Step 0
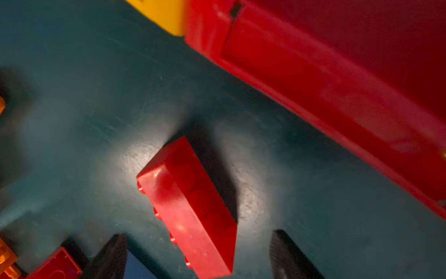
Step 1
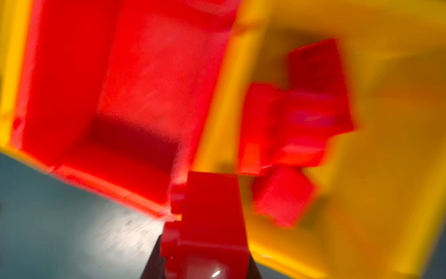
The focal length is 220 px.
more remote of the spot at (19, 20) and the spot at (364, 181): The spot at (364, 181)
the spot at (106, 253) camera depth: 9.0 inches
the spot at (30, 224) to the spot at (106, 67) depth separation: 1.8 inches
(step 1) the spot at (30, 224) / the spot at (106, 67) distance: 7.7 inches
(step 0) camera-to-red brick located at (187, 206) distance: 4.1 inches
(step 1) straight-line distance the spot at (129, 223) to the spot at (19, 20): 7.3 inches
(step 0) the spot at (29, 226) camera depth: 7.2 inches
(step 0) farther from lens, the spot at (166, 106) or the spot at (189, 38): The spot at (166, 106)
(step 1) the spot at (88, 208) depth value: 8.6 inches
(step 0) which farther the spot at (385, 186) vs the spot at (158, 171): The spot at (385, 186)
